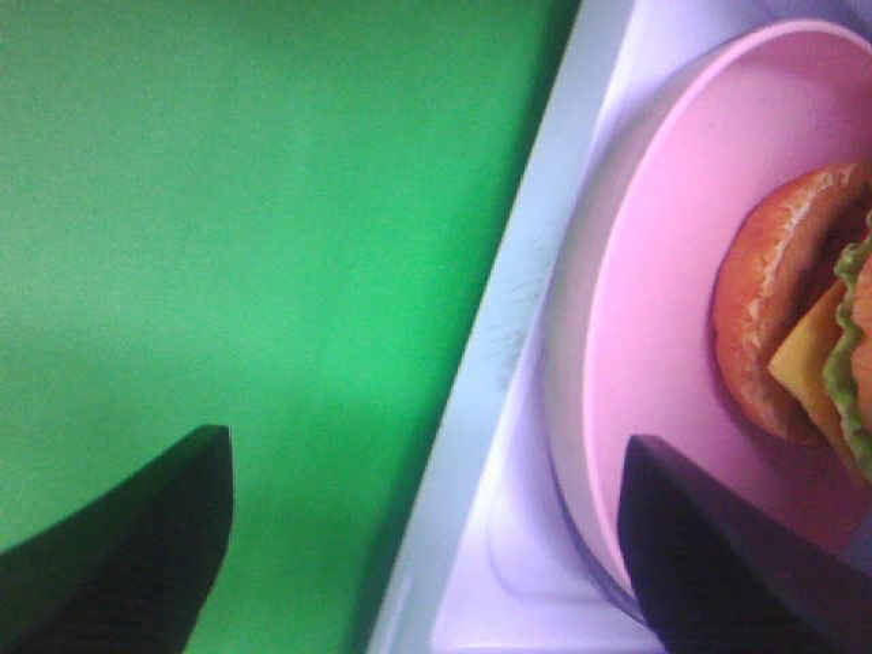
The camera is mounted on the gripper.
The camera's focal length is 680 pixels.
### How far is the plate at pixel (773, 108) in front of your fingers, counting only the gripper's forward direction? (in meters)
0.143 m.

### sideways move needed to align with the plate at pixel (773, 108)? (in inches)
Right: 4.7 in.

